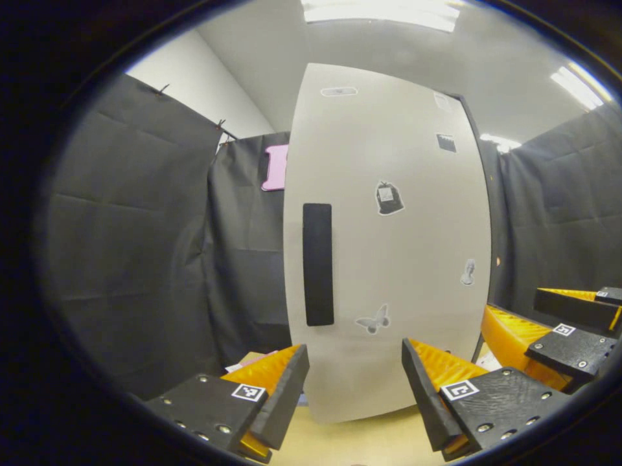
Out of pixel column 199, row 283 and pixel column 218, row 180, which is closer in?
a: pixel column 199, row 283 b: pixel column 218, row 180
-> a
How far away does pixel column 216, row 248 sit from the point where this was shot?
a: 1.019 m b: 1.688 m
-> a
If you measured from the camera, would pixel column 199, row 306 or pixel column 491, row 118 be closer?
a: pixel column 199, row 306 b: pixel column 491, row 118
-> a
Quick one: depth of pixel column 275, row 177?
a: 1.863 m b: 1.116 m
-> b
